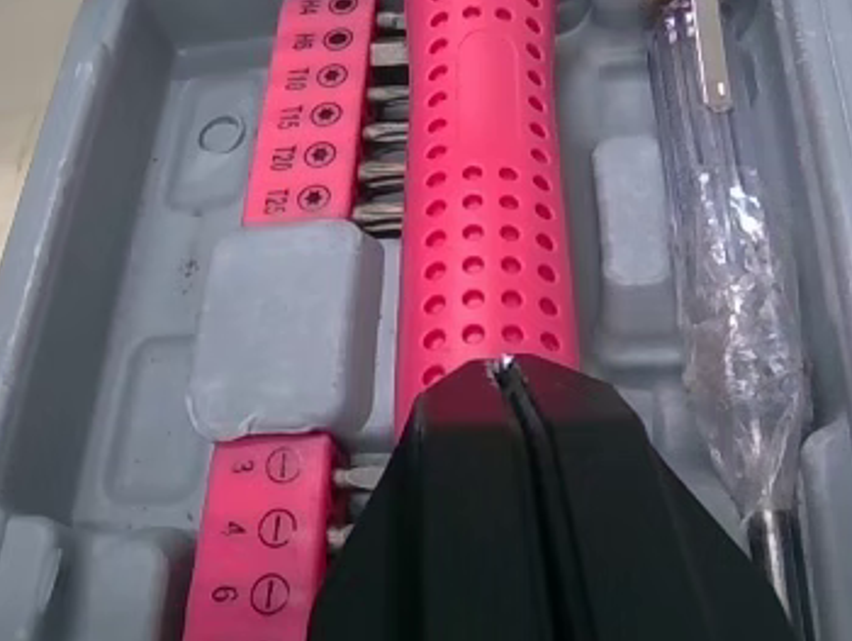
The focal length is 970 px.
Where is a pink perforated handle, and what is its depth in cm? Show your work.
Location: (488, 269)
Opposite edges: (407, 177), (561, 177)
Apparent size = 561 − 407 = 154 px
Actual size ≈ 2.1 cm
Depth = focal length × actual size ÷ apparent size = 970 × 2.1 ÷ 154 = 13.2 cm
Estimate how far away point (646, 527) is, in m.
0.068
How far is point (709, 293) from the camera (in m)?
0.126
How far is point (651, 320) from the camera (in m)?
0.128
